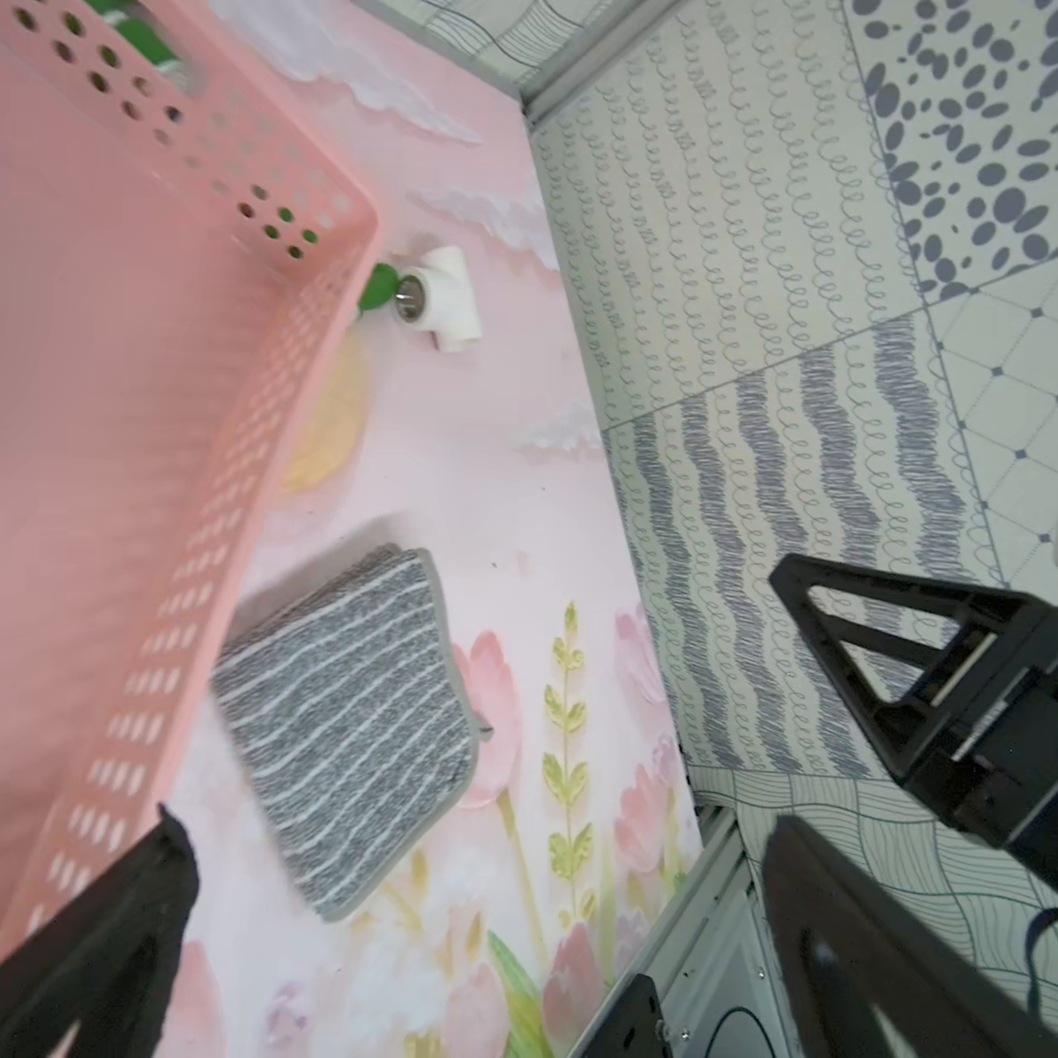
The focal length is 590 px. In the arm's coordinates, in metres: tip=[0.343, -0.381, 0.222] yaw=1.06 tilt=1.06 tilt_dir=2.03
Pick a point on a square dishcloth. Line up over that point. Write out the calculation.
Square dishcloth: pixel (352, 725)
Spot straight below the gripper: (176, 797)
Error right in the picture ≈ 0.105 m
Error up in the picture ≈ 0.022 m
Picture right, in the arm's axes = (cos(yaw), sin(yaw)) = (cos(1.06), sin(1.06)) = (0.489, 0.872)
Picture up, in the arm's axes = (-sin(yaw), cos(yaw)) = (-0.872, 0.489)
Move = error right × picture right + error up × picture up = 0.105 × (0.489, 0.872) + 0.022 × (-0.872, 0.489) = (0.032, 0.102) m
New position = tip + move = (0.343, -0.381) + (0.032, 0.102) = (0.375, -0.279) m
Distance to move = √(0.032² + 0.102²) = 0.107 m
Lined up already (within 0.02 m)? 0.107 ≥ 0.02, so no
